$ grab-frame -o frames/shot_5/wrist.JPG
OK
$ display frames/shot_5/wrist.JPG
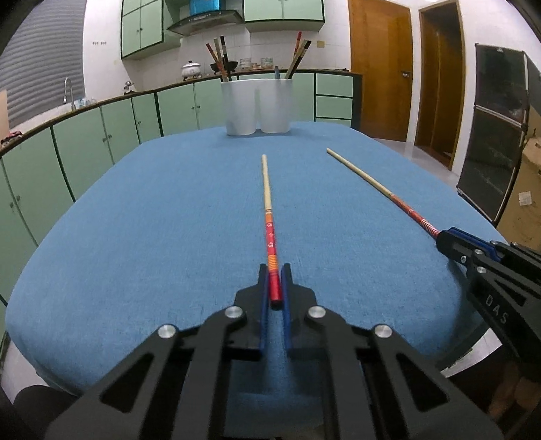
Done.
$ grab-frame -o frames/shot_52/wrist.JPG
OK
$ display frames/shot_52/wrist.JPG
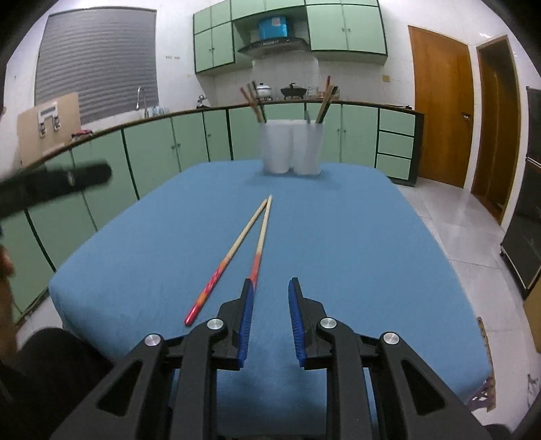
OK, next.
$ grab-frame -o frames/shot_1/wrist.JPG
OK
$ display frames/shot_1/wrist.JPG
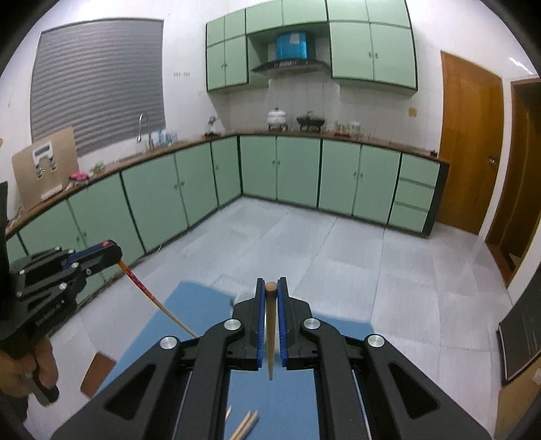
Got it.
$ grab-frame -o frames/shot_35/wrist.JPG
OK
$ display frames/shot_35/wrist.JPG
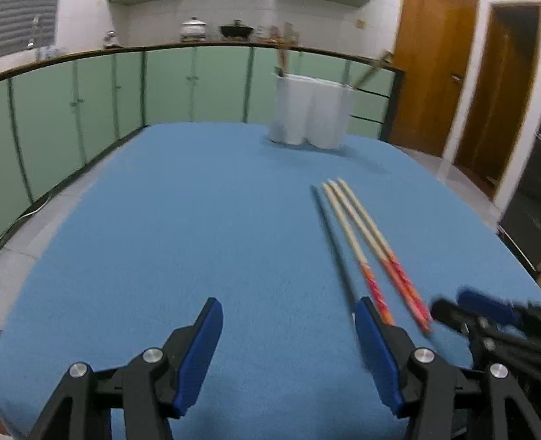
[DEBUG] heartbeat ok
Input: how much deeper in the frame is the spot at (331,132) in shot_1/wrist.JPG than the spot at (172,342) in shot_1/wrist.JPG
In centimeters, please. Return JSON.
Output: {"result_cm": 177.3}
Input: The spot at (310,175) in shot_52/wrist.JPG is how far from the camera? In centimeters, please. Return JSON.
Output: {"result_cm": 46.5}
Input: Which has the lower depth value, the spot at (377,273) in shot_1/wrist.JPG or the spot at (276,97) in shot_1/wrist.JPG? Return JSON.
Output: {"result": "spot at (377,273) in shot_1/wrist.JPG"}
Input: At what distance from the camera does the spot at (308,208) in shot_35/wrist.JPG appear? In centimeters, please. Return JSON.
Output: {"result_cm": 29.9}
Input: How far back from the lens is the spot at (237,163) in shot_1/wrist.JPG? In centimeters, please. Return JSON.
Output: {"result_cm": 228.0}
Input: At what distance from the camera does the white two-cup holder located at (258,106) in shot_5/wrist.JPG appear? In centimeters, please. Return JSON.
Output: {"result_cm": 41.6}
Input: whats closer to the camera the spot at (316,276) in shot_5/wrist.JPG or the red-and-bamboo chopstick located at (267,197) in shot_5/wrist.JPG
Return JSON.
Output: {"result": "spot at (316,276) in shot_5/wrist.JPG"}
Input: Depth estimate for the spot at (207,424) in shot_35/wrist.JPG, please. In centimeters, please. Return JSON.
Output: {"result_cm": 11.1}
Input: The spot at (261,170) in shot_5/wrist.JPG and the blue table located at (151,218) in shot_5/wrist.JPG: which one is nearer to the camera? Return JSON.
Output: {"result": "blue table located at (151,218) in shot_5/wrist.JPG"}
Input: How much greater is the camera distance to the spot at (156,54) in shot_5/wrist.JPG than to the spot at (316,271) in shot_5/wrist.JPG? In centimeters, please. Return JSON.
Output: {"result_cm": 177.0}
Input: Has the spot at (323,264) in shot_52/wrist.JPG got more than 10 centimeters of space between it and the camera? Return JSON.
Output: {"result": true}
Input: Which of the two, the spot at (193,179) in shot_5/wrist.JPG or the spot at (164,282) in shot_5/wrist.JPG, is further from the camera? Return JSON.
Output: {"result": "spot at (193,179) in shot_5/wrist.JPG"}
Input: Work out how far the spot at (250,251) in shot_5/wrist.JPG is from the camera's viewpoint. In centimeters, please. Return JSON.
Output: {"result_cm": 14.9}
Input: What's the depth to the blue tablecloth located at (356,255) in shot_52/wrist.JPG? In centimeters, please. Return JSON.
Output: {"result_cm": 22.2}
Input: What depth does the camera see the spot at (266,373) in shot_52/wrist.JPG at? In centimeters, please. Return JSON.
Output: {"result_cm": 11.5}
